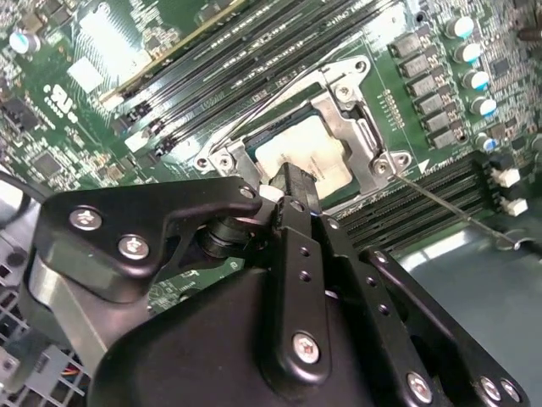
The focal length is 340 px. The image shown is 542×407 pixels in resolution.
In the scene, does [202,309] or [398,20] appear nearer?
[202,309]

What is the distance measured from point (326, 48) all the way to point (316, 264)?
0.112 metres

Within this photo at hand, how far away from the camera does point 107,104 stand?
0.150 m

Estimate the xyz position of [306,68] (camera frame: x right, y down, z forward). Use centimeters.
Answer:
(1.8, -6.4, 16.1)

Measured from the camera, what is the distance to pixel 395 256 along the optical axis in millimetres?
215

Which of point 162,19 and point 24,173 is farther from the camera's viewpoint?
point 24,173

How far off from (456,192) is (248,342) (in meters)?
0.172

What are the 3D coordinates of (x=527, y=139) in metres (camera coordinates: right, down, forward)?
(0.140, -0.034, 0.181)

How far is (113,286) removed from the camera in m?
0.066

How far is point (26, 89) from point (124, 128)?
58mm

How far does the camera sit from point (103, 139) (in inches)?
7.06

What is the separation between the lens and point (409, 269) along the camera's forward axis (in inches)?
8.33

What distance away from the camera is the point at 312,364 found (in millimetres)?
60

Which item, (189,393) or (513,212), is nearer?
(189,393)

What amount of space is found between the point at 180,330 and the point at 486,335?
159mm

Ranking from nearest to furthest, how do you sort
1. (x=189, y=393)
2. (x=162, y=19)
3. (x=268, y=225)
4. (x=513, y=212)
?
1. (x=189, y=393)
2. (x=268, y=225)
3. (x=162, y=19)
4. (x=513, y=212)

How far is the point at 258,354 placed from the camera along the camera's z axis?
0.065 meters

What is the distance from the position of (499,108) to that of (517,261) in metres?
0.082

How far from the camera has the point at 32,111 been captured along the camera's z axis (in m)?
0.172

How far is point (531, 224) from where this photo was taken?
0.186 meters

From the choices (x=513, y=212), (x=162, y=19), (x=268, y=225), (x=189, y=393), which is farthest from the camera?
(x=513, y=212)

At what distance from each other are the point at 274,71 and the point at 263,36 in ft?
0.054

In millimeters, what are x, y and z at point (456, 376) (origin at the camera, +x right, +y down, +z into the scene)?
(46, 43, 82)
